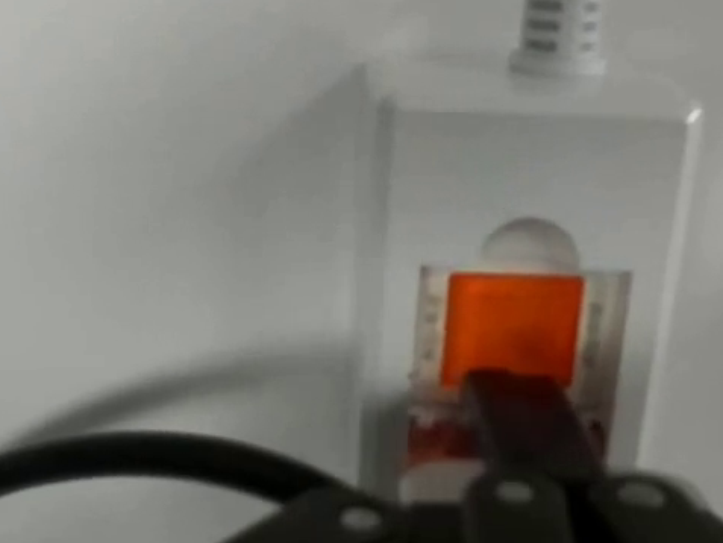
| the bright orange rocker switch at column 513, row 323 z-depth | 0.167 m |
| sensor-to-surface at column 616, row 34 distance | 0.198 m |
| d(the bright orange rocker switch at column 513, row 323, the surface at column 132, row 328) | 0.081 m |
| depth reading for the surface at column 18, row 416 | 0.217 m |
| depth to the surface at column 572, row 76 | 0.170 m |
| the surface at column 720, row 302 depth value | 0.216 m |
